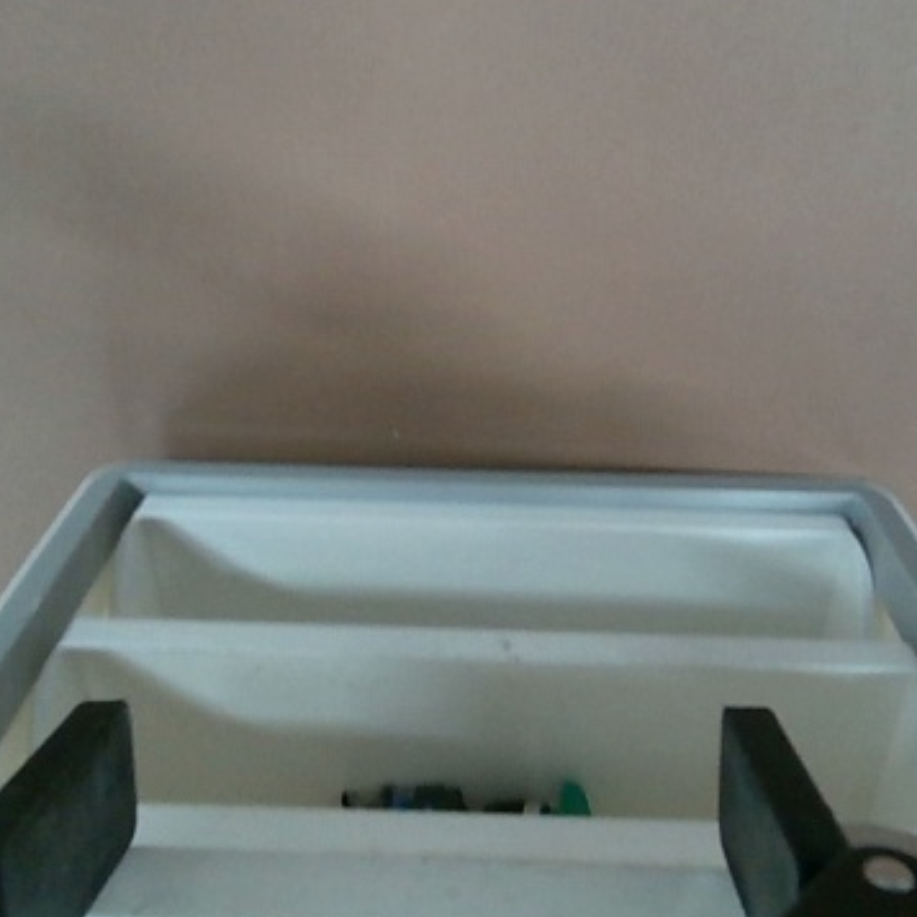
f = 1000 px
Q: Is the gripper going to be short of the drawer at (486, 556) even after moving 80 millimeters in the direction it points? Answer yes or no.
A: yes
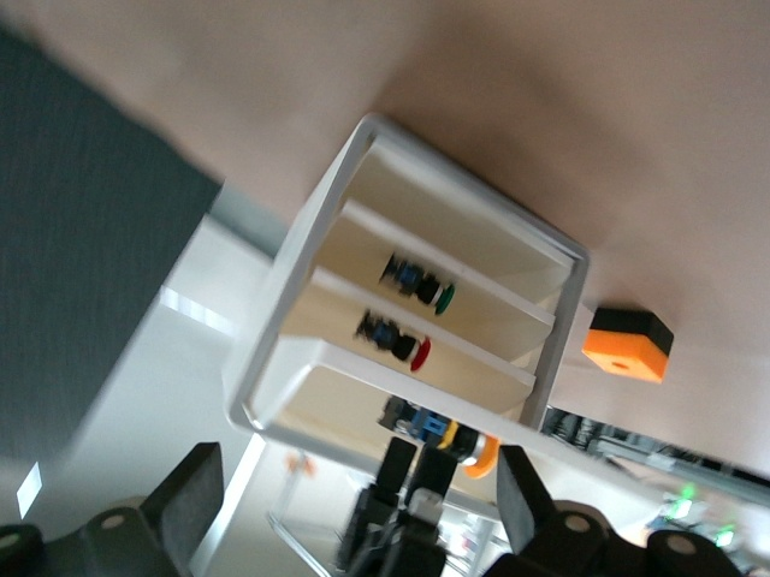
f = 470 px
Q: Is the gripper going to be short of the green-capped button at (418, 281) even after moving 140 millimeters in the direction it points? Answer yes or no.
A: yes
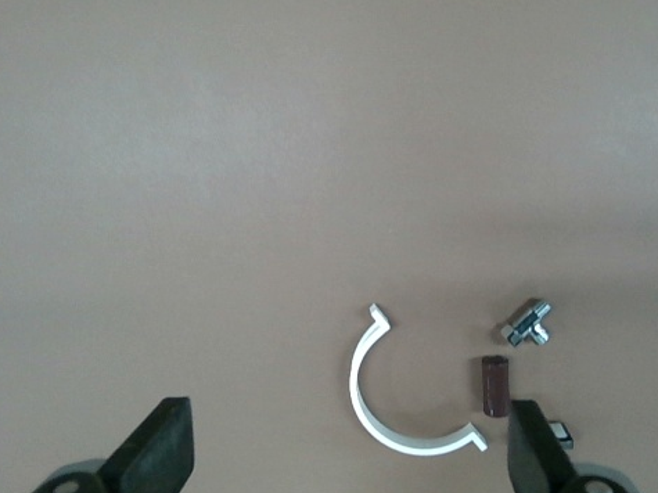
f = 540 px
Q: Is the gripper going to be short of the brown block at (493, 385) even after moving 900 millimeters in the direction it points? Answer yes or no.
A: no
